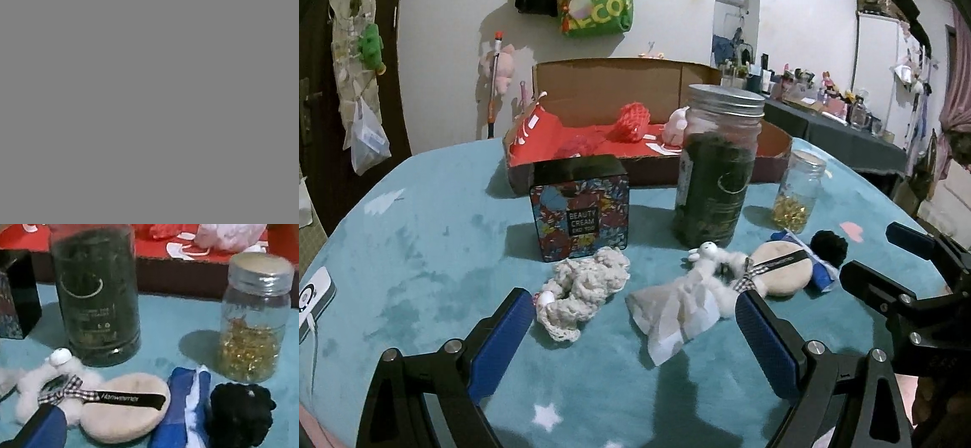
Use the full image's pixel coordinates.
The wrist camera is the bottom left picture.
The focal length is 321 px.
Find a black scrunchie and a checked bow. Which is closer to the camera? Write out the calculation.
Black scrunchie: at (240, 421), depth ≈ 15.1 cm
Checked bow: at (69, 389), depth ≈ 17.7 cm
Depths: 15.1 < 17.7
Closer to the camera: black scrunchie
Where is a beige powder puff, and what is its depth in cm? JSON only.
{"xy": [126, 411], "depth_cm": 16.3}
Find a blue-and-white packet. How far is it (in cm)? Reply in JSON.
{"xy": [178, 428], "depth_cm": 15.8}
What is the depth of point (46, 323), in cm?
26.4
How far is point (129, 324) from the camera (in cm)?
21.9
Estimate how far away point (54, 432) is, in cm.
9.7
